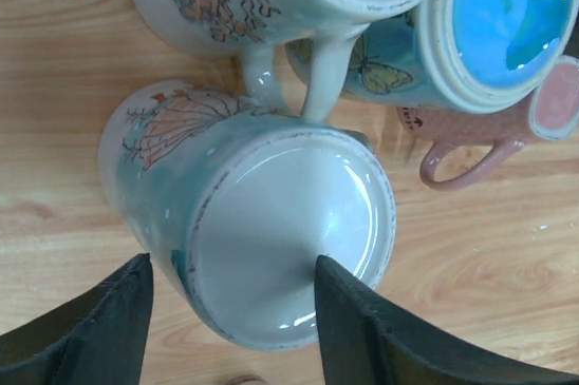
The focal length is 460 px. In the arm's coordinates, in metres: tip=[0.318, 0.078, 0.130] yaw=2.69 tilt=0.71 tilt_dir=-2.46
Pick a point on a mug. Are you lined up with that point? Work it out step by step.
Mug: at (540, 118)
Spot straight below the gripper: (232, 265)
Gap right in the image ≈ 0.186 m
Gap up in the image ≈ 0.043 m
Image right, in the arm's axes = (cos(yaw), sin(yaw)) = (cos(2.69), sin(2.69)) = (-0.900, 0.436)
Image up, in the arm's axes = (-sin(yaw), cos(yaw)) = (-0.436, -0.900)
Move = gap right · image right + gap up · image up = 0.186 · (-0.900, 0.436) + 0.043 · (-0.436, -0.900) = (-0.186, 0.042) m
Target = tip + move = (0.318, 0.078) + (-0.186, 0.042) = (0.132, 0.120) m
Distance to move = √((-0.186)² + 0.042²) = 0.191 m
Lined up (within 0.02 m)? 0.191 ≥ 0.02, so no
